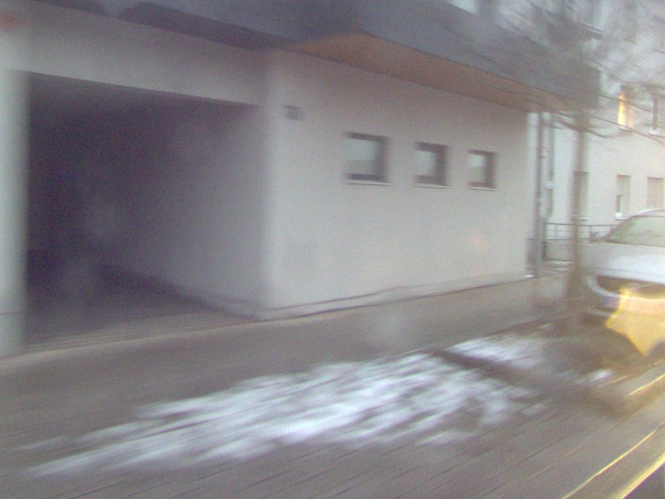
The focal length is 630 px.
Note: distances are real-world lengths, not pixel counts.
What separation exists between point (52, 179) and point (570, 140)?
14.2m

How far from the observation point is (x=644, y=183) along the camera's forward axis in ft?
73.6

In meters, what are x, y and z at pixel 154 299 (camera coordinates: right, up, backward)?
(-2.30, -0.64, -7.98)

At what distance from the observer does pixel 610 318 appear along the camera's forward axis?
6.89m

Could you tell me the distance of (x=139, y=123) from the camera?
9520 millimetres

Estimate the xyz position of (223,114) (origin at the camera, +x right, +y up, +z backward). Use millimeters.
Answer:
(-1377, 1647, -7869)

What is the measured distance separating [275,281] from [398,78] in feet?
11.6

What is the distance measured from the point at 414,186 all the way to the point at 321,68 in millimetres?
2588

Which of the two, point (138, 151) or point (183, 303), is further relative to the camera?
point (138, 151)

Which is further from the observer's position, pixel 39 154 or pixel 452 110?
pixel 39 154

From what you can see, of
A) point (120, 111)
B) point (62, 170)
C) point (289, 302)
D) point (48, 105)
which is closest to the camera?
point (289, 302)

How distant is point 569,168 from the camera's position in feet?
62.9

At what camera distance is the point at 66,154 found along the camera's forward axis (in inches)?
465

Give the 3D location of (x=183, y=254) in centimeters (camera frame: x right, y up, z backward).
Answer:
(-207, -9, -862)

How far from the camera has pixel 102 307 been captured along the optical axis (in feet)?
24.2

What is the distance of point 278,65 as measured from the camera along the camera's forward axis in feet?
23.6

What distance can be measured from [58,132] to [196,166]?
5280 millimetres

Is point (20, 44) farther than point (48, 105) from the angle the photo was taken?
No

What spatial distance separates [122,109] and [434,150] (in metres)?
5.04

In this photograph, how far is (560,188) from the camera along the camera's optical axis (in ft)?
62.0

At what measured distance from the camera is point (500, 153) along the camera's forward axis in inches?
466

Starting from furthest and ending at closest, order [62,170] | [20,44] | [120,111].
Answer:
[62,170] → [120,111] → [20,44]

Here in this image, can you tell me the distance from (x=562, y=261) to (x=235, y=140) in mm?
11443
